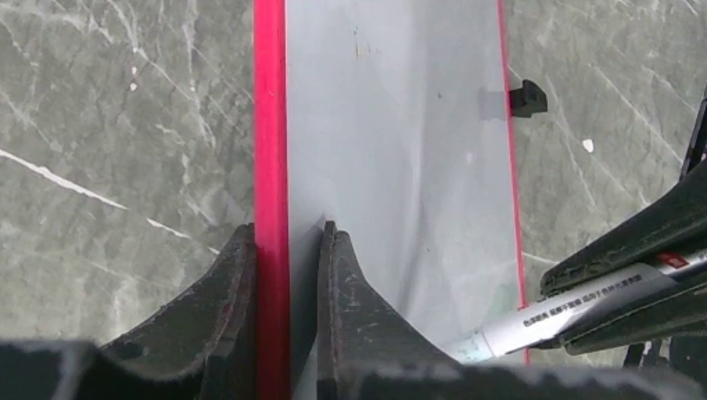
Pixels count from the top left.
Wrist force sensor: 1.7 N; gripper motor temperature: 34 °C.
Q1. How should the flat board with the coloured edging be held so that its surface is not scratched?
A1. Grip it gently by its edge.

Q2. At what distance from the camera does the whiteboard near (388, 44) appear? Answer in m.
A2. approx. 0.203 metres

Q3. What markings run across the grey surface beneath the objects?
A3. White, marble-like veins.

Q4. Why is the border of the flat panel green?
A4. It is not green; it is pinkish-red.

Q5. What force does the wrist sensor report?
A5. 1.7 N.

Q6. i need the depth for the spot at (244, 46)
Answer in m.
A6. approx. 0.375 metres

